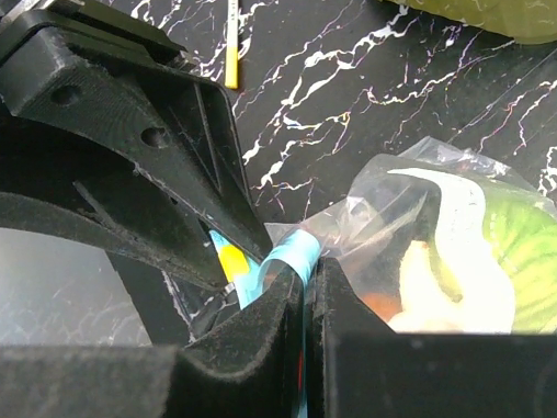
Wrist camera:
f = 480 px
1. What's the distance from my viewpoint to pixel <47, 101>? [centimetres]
13.5 cm
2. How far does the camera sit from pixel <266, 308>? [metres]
0.102 m
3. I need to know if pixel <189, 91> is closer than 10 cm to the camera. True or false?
false
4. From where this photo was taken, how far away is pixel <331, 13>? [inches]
17.9 in
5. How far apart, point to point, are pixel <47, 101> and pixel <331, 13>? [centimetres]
37.4 cm
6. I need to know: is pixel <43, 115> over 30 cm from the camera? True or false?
false
